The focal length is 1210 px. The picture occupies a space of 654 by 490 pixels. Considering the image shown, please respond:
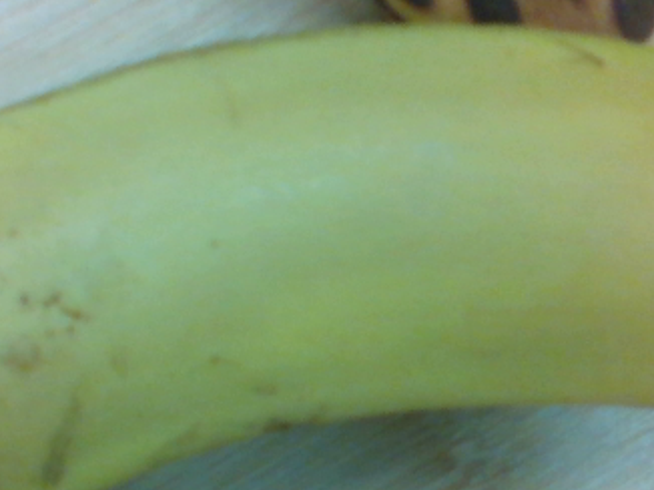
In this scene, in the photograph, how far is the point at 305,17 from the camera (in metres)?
0.149

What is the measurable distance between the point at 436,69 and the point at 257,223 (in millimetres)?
20

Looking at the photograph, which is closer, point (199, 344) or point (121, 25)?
point (199, 344)

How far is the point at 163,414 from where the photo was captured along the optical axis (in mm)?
96

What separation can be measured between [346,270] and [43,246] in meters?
0.023

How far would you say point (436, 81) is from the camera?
0.098 meters

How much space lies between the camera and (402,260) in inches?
3.68

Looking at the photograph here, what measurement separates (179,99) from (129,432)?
2.7 centimetres

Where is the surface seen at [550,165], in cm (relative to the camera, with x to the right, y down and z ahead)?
(1.7, -0.6, 9.5)

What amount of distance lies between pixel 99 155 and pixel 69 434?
0.022 meters

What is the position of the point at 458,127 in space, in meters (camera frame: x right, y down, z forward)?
(0.010, -0.009, 0.095)

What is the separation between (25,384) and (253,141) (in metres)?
0.026

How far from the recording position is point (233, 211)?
9.2 cm

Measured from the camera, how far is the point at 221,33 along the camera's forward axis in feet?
0.481

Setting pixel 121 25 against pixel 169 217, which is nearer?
pixel 169 217

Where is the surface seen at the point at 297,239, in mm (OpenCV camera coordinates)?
(-2, 0, 92)

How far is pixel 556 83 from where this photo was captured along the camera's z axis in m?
0.099

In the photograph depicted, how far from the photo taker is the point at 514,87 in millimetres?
98

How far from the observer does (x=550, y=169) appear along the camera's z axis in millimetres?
95

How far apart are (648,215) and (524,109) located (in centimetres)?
1.2
